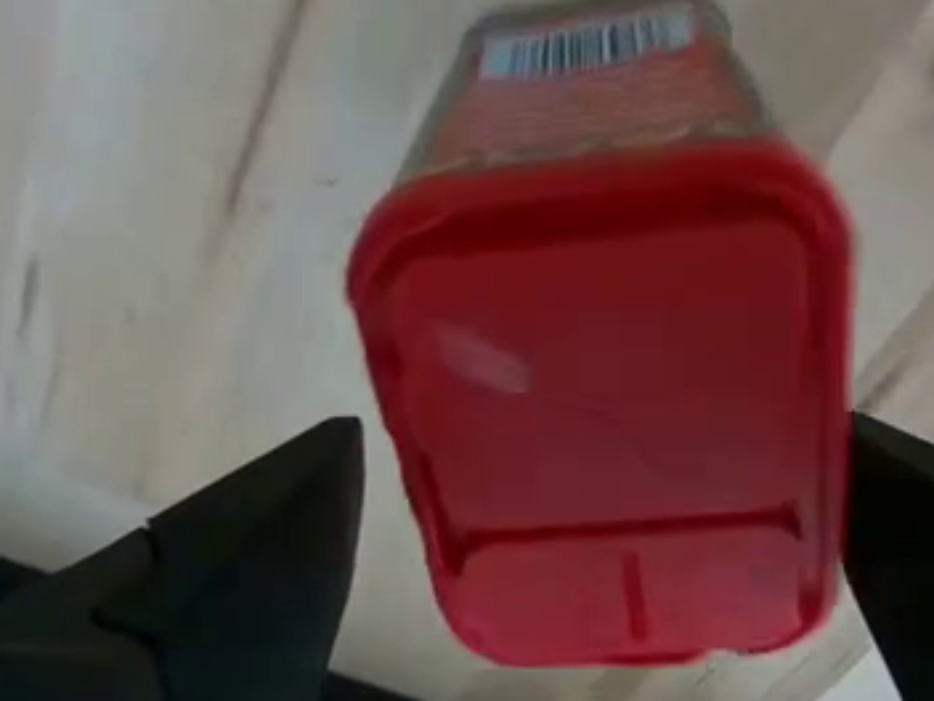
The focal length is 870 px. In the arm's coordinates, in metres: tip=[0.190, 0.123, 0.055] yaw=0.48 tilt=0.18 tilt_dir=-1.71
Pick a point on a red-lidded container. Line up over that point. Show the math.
Red-lidded container: pixel (603, 359)
Going straight down, the gripper lands at: (615, 458)
Offset right in the image ~ -0.003 m
Offset up in the image ~ 0.025 m
Image right, in the arm's axes = (cos(yaw), sin(yaw)) = (cos(0.48), sin(0.48)) = (0.887, 0.462)
Image up, in the arm's axes = (-sin(yaw), cos(yaw)) = (-0.462, 0.887)
Move = offset right * image right + offset up * image up = -0.003 * (0.887, 0.462) + 0.025 * (-0.462, 0.887) = (-0.014, 0.021) m
Goal = tip + move = (0.190, 0.123) + (-0.014, 0.021) = (0.176, 0.144) m
Length of the move = sqrt((-0.014)**2 + 0.021**2) = 0.025 m
Already lined up (within 0.02 m)? 0.025 >= 0.02, so no
